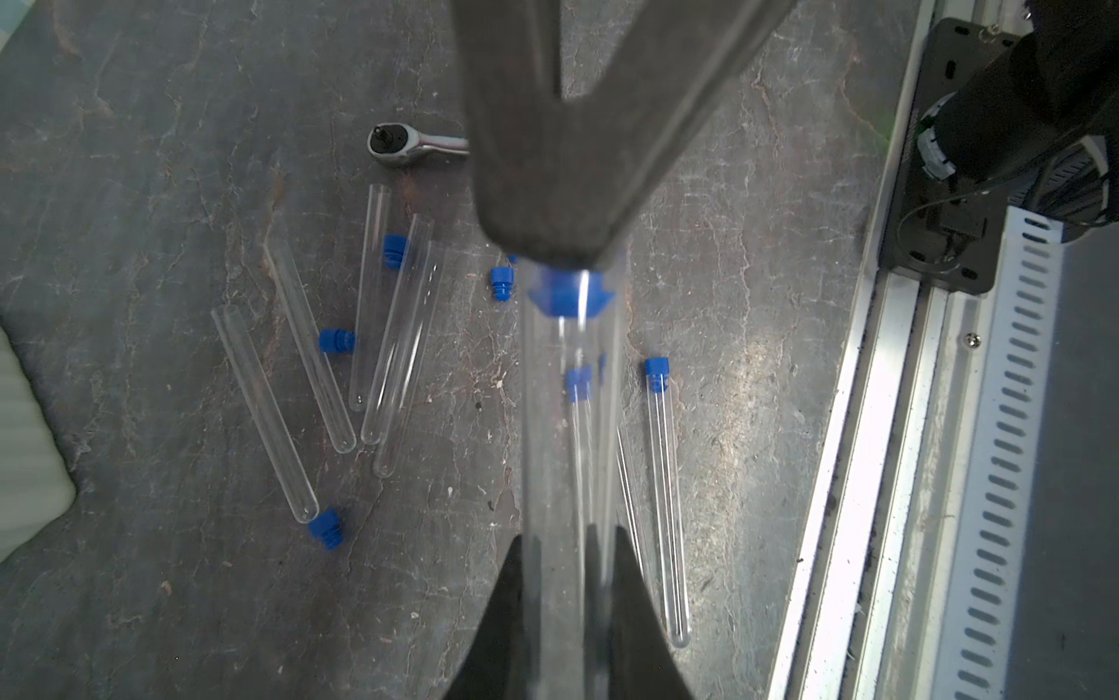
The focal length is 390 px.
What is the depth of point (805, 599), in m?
0.238
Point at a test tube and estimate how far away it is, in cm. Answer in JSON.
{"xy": [293, 297], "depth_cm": 27.8}
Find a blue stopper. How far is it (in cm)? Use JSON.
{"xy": [324, 526], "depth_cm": 24.1}
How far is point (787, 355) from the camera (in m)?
0.264
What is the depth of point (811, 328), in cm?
26.6
